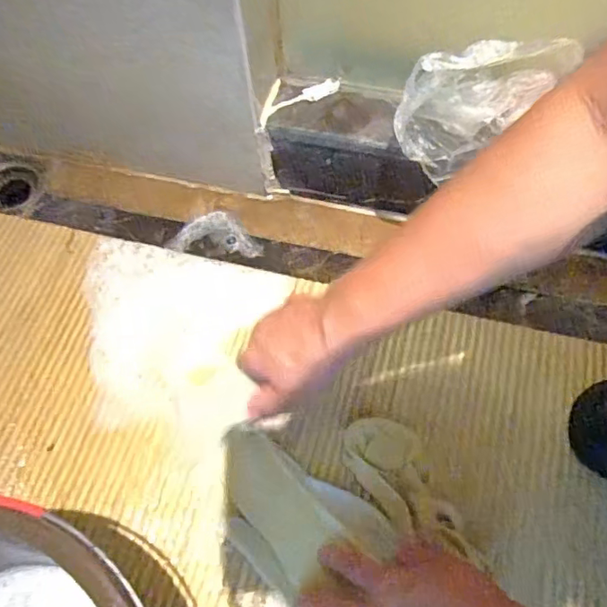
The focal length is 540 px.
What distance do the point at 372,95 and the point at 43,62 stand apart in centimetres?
34.5

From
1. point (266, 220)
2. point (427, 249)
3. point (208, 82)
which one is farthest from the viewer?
point (266, 220)

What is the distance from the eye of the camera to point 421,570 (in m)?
0.356

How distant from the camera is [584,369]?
515mm

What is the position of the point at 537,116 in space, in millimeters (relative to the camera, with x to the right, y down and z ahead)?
(132, -105, 300)

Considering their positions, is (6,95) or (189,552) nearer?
(189,552)

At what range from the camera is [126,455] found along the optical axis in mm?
491

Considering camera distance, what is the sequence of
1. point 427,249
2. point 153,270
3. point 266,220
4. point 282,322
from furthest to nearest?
point 266,220, point 153,270, point 282,322, point 427,249

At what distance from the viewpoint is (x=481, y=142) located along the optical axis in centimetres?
46.9

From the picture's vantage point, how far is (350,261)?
0.593 meters

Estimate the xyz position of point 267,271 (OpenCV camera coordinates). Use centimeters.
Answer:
(-3.8, -3.5, 57.6)

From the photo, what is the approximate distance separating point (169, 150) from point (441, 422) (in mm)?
418

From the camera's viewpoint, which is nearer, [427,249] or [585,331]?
[427,249]

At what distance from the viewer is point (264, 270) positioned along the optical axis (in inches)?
22.65

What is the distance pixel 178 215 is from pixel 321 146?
9.10 inches

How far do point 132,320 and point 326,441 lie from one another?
0.761 ft

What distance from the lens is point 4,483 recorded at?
47.8cm

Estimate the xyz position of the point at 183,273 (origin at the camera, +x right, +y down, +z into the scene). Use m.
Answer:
(-0.127, -0.031, 0.570)

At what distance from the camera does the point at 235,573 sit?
17.49 inches

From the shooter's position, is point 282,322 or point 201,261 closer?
point 282,322

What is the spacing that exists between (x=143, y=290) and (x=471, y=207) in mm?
364

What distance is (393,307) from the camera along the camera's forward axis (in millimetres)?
358

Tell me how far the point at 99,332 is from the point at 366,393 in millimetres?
272
